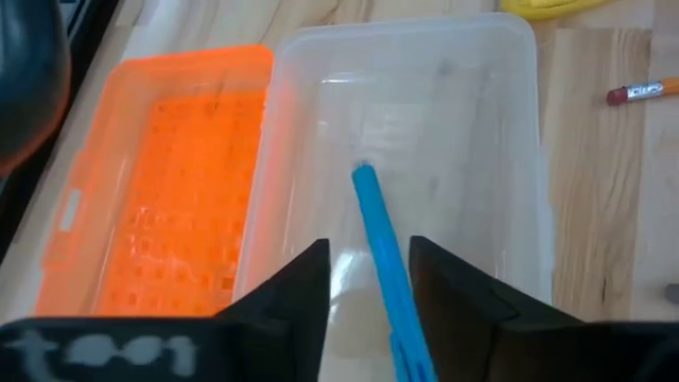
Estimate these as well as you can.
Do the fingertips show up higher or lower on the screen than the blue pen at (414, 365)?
higher

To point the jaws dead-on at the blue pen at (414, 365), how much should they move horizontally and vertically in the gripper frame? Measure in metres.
0.022 metres right, 0.067 metres down

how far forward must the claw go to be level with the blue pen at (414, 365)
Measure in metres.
0.020 metres

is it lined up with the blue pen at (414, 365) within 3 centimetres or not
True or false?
false

